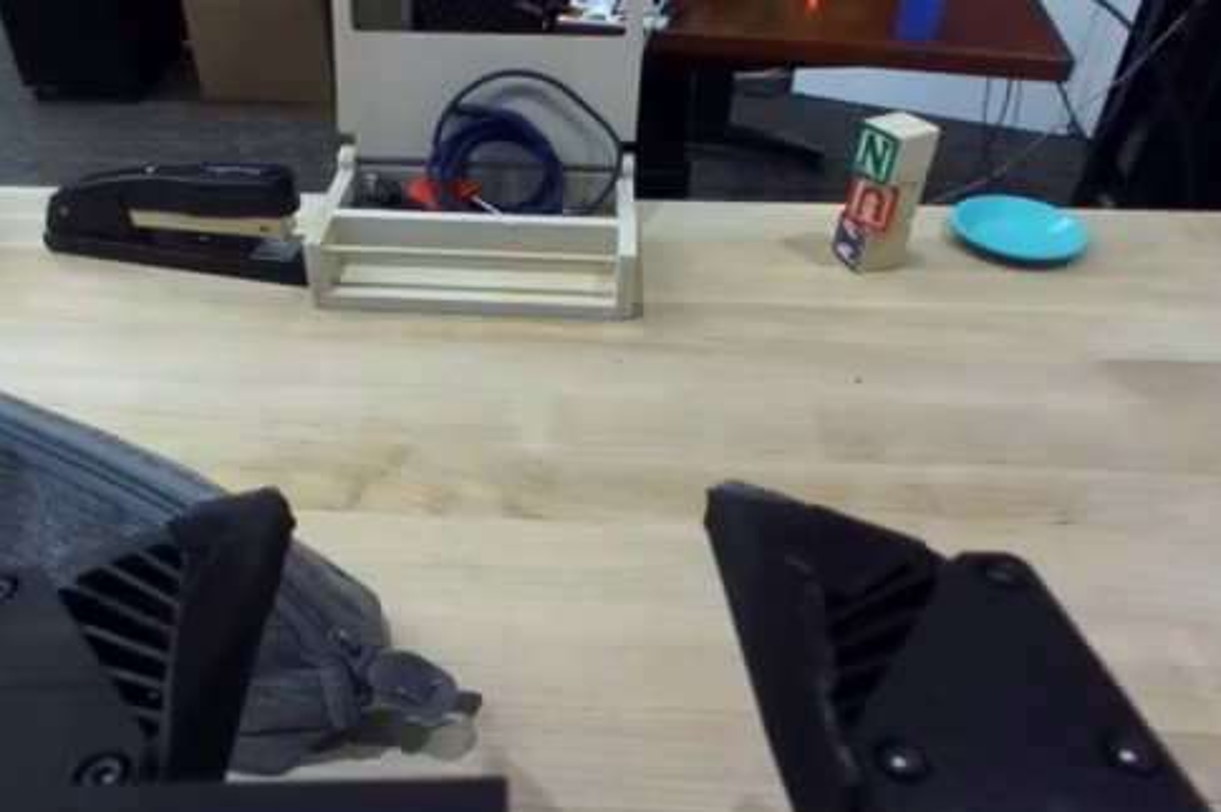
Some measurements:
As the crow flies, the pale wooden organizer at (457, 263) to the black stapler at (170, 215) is 7.0 inches.
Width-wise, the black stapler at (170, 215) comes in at 2.4 inches.
